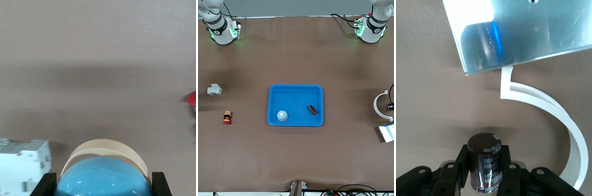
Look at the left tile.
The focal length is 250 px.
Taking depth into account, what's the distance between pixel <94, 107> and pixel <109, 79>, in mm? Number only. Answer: 42
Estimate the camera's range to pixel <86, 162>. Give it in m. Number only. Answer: 0.136
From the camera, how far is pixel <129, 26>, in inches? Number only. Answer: 11.3
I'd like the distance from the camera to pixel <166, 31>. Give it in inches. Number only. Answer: 11.0
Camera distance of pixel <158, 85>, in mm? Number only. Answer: 296
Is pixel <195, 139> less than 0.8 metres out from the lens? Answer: Yes.
